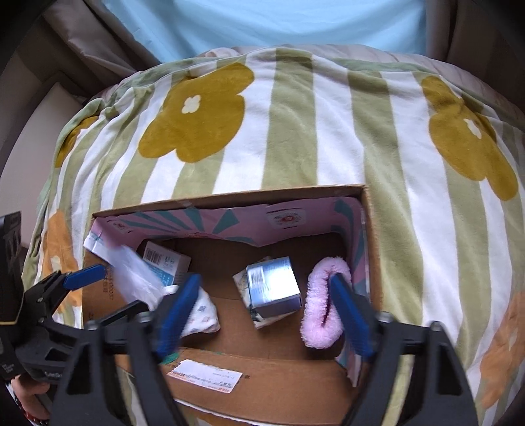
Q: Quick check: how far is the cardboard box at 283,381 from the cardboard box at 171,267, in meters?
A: Approx. 0.179 m
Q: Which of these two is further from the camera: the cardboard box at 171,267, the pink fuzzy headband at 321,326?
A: The cardboard box
